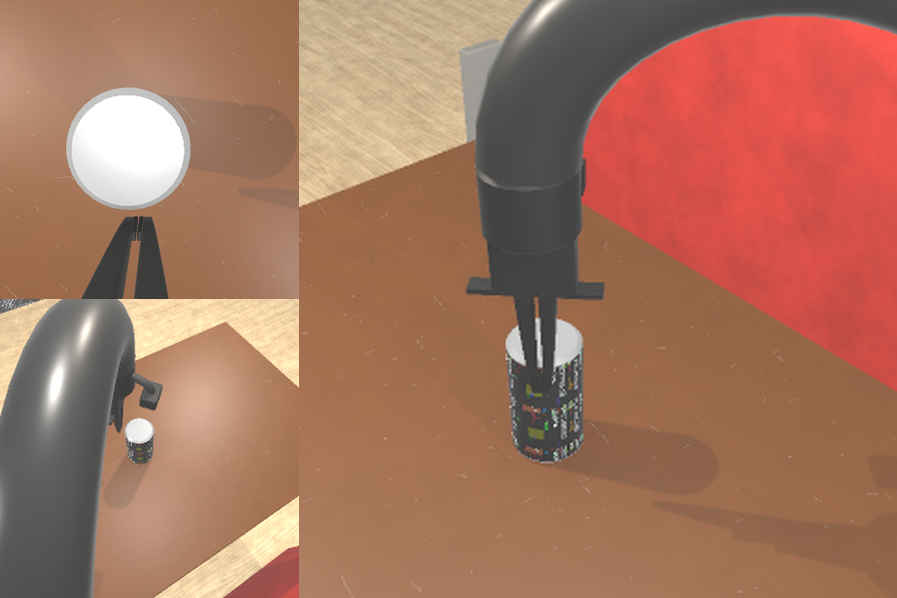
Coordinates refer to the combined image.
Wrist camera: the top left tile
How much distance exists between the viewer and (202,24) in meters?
0.230

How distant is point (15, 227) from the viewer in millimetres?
273

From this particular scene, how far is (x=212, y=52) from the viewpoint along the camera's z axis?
0.235 m

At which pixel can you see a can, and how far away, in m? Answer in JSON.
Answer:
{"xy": [128, 148], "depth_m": 0.131}

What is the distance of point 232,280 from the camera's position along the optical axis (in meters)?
0.285

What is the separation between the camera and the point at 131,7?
0.227 m

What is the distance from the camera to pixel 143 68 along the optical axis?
0.784 feet

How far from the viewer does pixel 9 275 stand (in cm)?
28.4

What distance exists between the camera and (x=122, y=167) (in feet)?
0.436
